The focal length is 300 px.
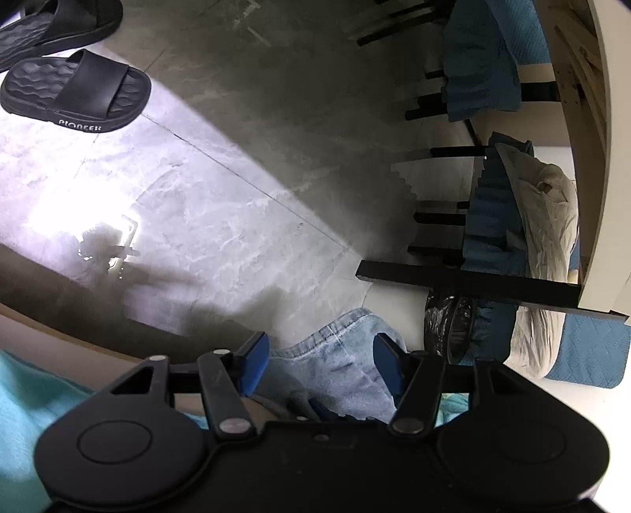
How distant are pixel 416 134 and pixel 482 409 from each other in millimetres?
1041

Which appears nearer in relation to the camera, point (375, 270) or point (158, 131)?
point (158, 131)

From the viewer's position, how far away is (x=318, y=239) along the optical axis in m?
0.670

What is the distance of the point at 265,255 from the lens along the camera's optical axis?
0.577 metres

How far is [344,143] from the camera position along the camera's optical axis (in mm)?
691

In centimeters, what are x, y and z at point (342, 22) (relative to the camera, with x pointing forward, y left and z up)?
(62.3, -5.5, 71.6)

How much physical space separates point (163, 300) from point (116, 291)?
0.086 metres

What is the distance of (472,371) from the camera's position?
88mm

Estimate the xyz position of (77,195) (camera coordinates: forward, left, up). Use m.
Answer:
(0.316, 0.370, 0.112)

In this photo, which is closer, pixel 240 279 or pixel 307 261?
pixel 240 279

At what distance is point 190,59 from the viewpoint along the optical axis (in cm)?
39.4

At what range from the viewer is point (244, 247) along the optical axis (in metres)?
0.541

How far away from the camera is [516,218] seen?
67.1cm

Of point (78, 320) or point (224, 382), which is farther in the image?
point (78, 320)

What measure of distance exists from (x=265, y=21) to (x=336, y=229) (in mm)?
544

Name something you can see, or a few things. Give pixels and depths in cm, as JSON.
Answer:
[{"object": "tiled floor", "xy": [221, 205], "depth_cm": 49.6}]

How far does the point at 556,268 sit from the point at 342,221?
56.8 cm

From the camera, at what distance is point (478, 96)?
61.9cm
